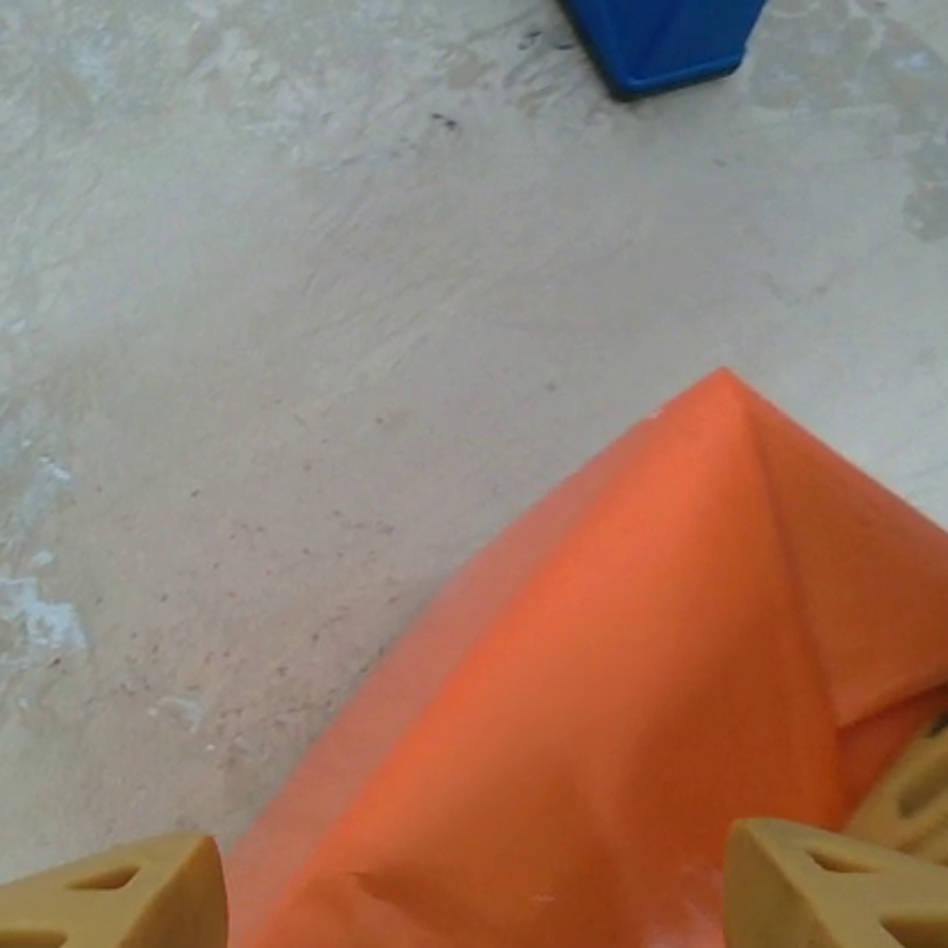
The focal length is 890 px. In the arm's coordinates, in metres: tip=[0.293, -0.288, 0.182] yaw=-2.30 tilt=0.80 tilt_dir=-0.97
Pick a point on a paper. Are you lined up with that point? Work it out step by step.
Paper: pixel (651, 660)
Going straight down, the gripper lands at: (448, 860)
Offset right in the picture ≈ 0.025 m
Offset up in the picture ≈ 0.024 m
Picture right, in the arm's axes = (cos(yaw), sin(yaw)) = (cos(-2.30), sin(-2.30)) = (-0.666, -0.746)
Picture up, in the arm's axes = (-sin(yaw), cos(yaw)) = (0.746, -0.666)
Move = offset right × picture right + offset up × picture up = 0.025 × (-0.666, -0.746) + 0.024 × (0.746, -0.666) = (0.001, -0.035) m
Goal = tip + move = (0.293, -0.288) + (0.001, -0.035) = (0.294, -0.323) m
Length of the move = √(0.001² + (-0.035)²) = 0.035 m
Lined up (within 0.02 m)? 0.035 ≥ 0.02, so no
